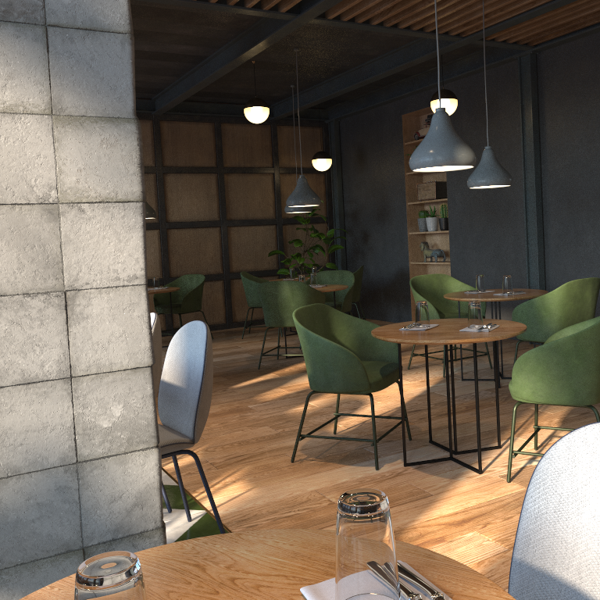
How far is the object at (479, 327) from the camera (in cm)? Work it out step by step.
Edges: (460, 329), (498, 327)
Actual span: about 19.8 cm
Span in pixels = sqrt((498 - 460)^2 + (329 - 327)^2) = 38 px
Focal length: about 690 px
Distance from the camera = focal length * actual span / span in pixels = 690 * 19.8 / 38 = 359.5 cm
